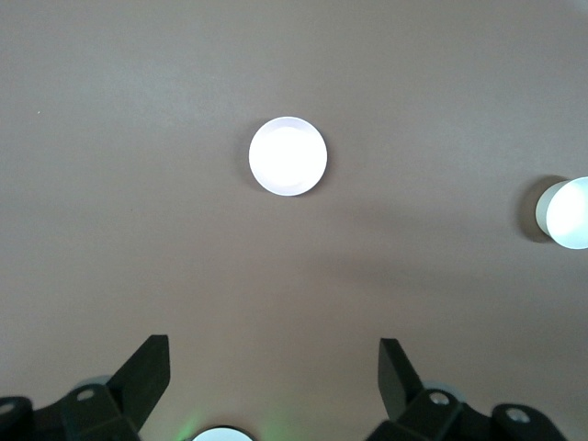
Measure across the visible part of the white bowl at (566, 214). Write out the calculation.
Physical size ≈ 10.3 cm
Opposite edges: (561, 182), (561, 245)
Size in pixels = 245 - 182 = 63 px
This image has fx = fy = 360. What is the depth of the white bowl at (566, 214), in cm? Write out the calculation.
Depth = focal length * physical size / size in pixels = 360 * 10.3 / 63 = 58.9 cm
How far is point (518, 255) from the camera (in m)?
0.627
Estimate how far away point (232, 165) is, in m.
0.592
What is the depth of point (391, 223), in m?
0.614
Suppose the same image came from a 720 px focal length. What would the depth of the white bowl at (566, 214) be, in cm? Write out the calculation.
Depth = focal length * physical size / size in pixels = 720 * 10.3 / 63 = 117.7 cm
